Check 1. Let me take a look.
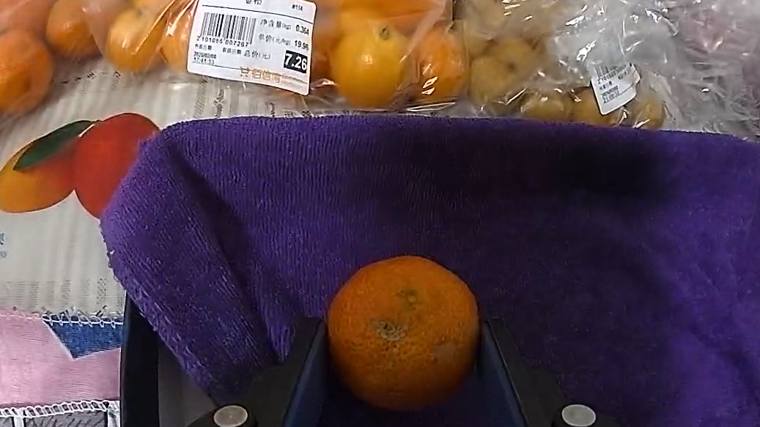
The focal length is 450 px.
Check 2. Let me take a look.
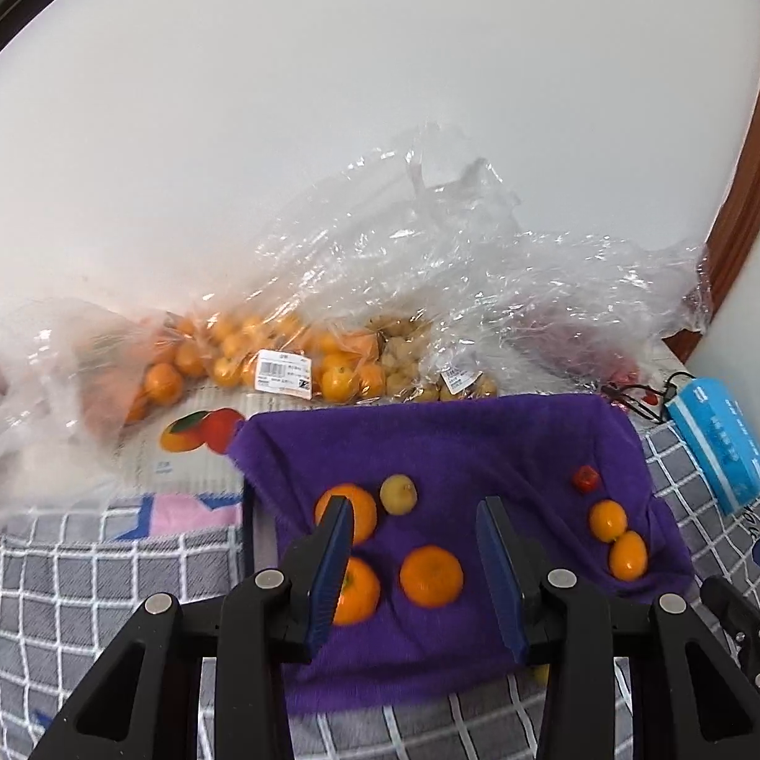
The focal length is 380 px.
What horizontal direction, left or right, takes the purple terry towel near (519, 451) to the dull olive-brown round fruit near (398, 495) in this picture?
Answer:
Left.
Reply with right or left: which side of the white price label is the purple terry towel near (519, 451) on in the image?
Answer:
Right.
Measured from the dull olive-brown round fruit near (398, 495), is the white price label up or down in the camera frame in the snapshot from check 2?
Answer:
Up.
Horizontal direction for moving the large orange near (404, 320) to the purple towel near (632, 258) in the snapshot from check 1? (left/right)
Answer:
Right.
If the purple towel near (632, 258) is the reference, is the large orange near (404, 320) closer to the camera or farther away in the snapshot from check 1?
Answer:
Closer.
